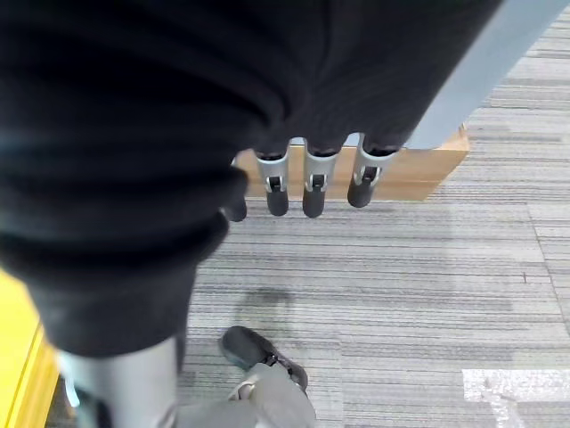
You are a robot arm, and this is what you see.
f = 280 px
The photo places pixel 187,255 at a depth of 2.7 inches.
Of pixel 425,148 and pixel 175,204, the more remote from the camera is pixel 425,148.
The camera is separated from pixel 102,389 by 2.8 inches.
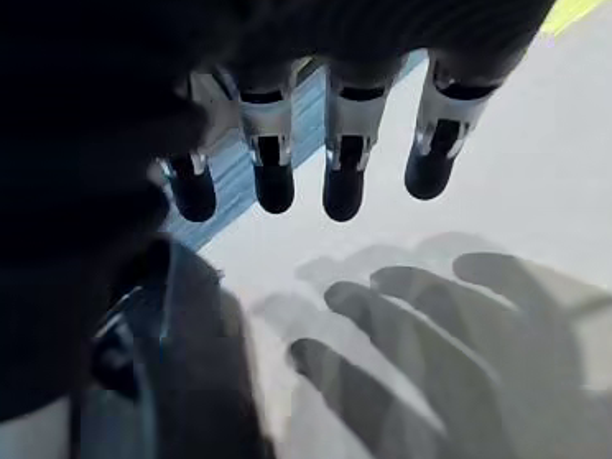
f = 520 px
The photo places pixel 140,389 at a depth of 5.6 inches.
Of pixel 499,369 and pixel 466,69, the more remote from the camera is pixel 499,369.
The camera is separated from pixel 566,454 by 5.0 inches.
